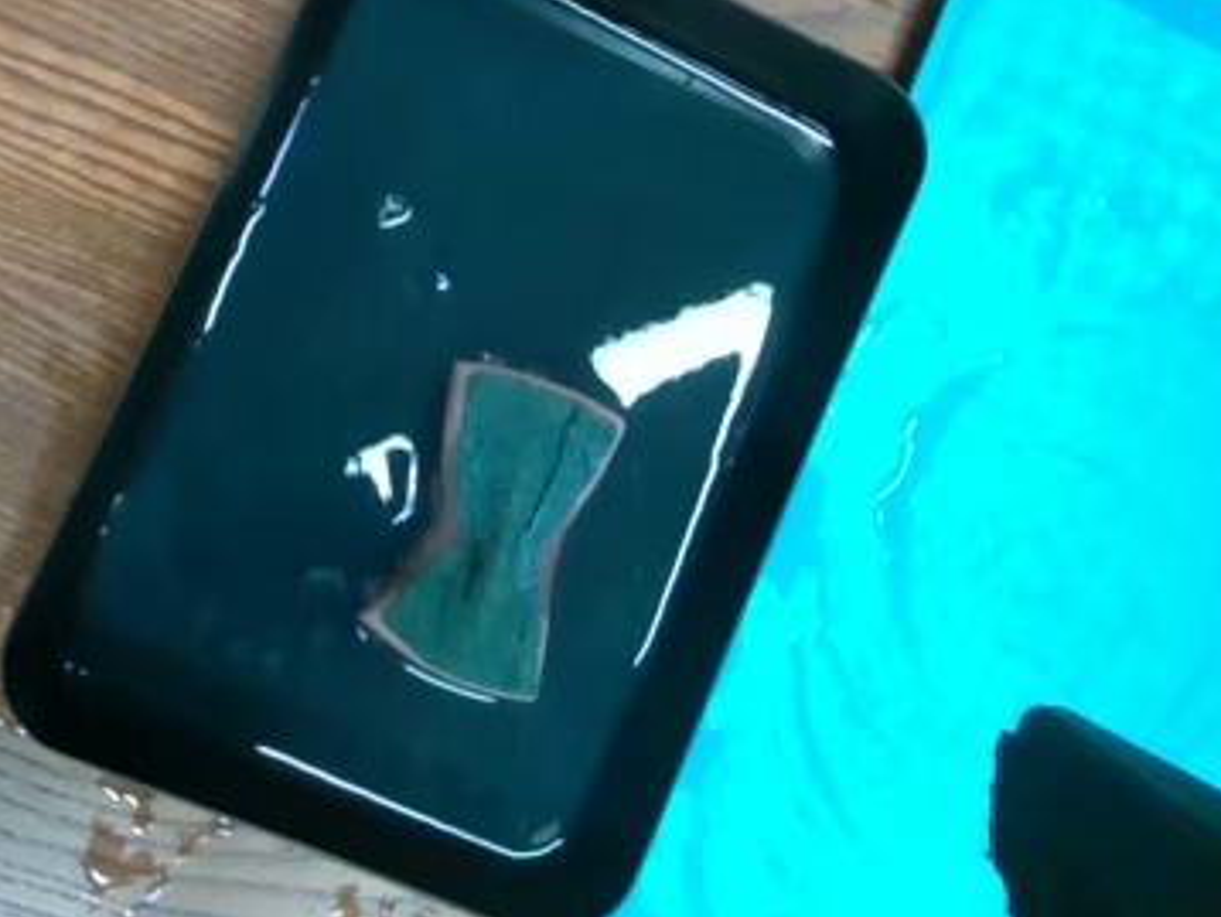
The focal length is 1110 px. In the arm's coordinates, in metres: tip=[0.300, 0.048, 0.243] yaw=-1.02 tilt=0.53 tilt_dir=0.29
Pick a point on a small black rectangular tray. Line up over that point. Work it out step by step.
Small black rectangular tray: at (383, 601)
Spot straight below the gripper: (337, 513)
Error right in the image ≈ 0.013 m
Error up in the image ≈ -0.024 m
Image right, in the arm's axes = (cos(yaw), sin(yaw)) = (cos(-1.02), sin(-1.02)) = (0.523, -0.852)
Image up, in the arm's axes = (-sin(yaw), cos(yaw)) = (0.852, 0.523)
Move = error right · image right + error up · image up = 0.013 · (0.523, -0.852) + (-0.024) · (0.852, 0.523) = (-0.014, -0.024) m
New position = tip + move = (0.300, 0.048) + (-0.014, -0.024) = (0.286, 0.024) m
Distance to move = √((-0.014)² + (-0.024)²) = 0.028 m
Lined up before the move (within 0.02 m)? 0.028 ≥ 0.02, so no
